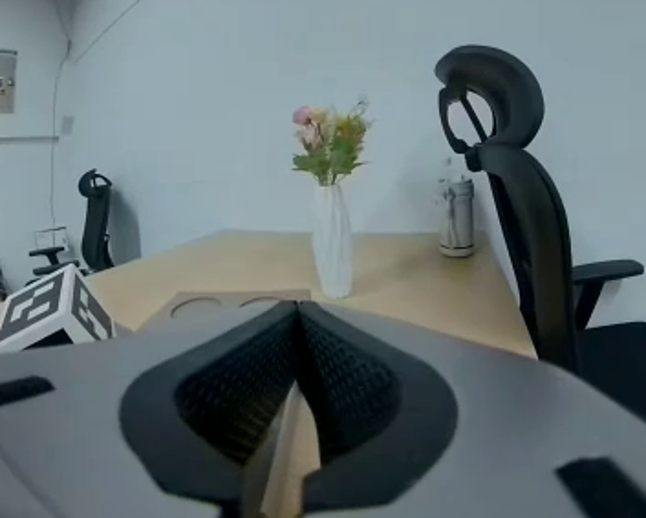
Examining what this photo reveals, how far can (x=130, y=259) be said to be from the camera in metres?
1.619

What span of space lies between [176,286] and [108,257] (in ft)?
4.072

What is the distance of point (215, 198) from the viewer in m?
1.140

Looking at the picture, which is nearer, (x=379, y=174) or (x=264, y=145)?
(x=379, y=174)

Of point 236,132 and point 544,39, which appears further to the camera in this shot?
point 236,132

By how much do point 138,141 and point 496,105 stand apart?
5.408 feet

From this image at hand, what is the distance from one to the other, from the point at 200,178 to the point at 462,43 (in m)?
1.148

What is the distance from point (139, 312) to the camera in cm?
50.3

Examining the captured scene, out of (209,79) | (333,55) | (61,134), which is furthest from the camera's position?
(61,134)

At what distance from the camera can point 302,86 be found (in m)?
0.808

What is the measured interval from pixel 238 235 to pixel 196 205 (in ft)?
1.123

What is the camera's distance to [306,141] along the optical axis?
0.441 metres

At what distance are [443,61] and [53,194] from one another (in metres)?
2.847

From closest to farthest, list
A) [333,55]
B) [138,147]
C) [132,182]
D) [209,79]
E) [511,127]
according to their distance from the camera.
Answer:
[511,127] → [333,55] → [209,79] → [138,147] → [132,182]

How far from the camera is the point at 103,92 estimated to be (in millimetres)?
1279

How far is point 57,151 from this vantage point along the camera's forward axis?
5.350 ft

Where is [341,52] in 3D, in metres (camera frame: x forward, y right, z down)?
(0.713, 0.071, -0.648)

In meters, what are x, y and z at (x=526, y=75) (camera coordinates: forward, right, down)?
(0.240, 0.252, -0.196)

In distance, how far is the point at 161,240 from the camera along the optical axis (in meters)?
1.408

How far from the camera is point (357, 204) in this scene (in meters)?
0.893

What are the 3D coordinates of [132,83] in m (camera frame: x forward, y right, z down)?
(1.136, -1.103, -0.934)

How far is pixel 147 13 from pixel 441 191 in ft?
5.688

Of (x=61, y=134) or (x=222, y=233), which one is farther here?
(x=61, y=134)
